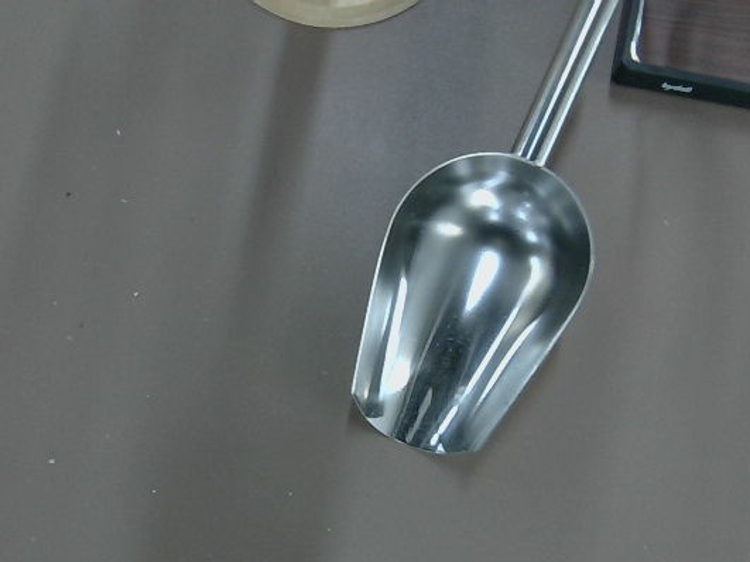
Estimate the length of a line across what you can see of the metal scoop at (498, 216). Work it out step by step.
Actual size ≈ 8.9 cm
Opposite edges: (412, 186), (590, 250)
Apparent size = sqrt((590 - 412)^2 + (250 - 186)^2) = 189 px
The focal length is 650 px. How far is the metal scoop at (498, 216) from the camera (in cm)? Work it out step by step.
Depth = focal length * actual size / apparent size = 650 * 8.9 / 189 = 30.6 cm
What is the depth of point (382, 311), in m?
0.32
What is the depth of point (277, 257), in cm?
34.9
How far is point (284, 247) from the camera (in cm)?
35.0
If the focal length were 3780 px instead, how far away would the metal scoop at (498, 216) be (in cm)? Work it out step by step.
Depth = focal length * actual size / apparent size = 3780 * 8.9 / 189 = 178.0 cm
